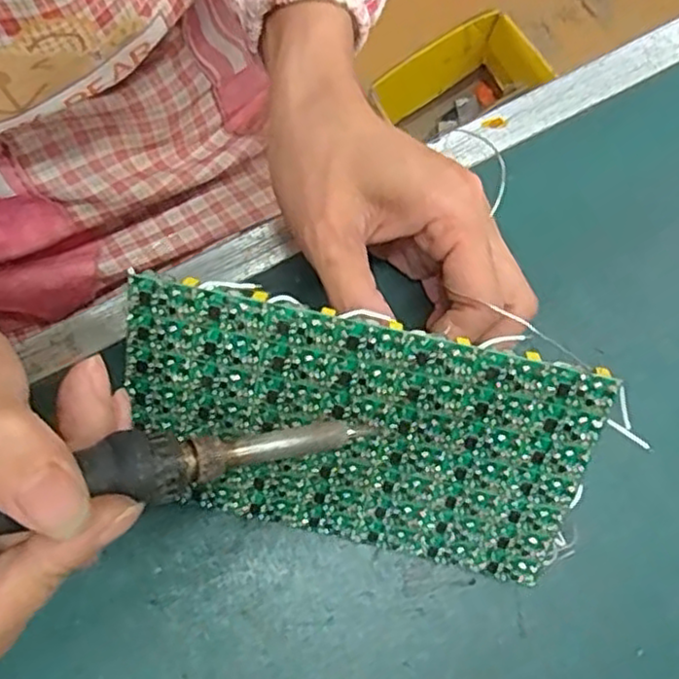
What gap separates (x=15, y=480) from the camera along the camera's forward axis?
16.4 cm

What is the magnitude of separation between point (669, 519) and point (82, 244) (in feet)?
1.13

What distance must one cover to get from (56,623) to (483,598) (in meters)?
0.17

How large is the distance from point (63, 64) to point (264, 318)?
13.8 centimetres

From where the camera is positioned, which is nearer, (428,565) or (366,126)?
(366,126)

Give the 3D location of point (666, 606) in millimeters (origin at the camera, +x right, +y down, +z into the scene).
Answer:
(134, 109, 289)

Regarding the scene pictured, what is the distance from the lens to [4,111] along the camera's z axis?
287 millimetres

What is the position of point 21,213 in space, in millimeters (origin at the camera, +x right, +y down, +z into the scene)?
(-173, -69, 385)

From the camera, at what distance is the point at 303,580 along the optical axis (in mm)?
288

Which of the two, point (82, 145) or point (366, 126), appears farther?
point (82, 145)

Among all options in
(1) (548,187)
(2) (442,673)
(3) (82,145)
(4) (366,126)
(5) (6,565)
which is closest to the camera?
(5) (6,565)

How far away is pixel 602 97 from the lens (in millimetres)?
329

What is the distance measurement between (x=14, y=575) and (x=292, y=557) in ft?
0.46

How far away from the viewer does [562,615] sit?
28.8 cm

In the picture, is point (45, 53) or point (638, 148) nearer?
point (45, 53)

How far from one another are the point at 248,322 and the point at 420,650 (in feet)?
0.50

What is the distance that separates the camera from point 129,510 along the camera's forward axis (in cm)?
17.7

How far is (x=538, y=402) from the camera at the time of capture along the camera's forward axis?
0.24 meters

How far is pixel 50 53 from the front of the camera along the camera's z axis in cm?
26.9

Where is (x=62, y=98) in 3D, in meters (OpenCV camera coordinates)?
(-0.117, -0.102, 0.299)

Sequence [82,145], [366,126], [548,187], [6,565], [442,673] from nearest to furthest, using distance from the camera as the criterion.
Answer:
1. [6,565]
2. [366,126]
3. [442,673]
4. [548,187]
5. [82,145]

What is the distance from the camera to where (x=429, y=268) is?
0.29 meters

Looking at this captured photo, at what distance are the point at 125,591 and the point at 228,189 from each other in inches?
9.84
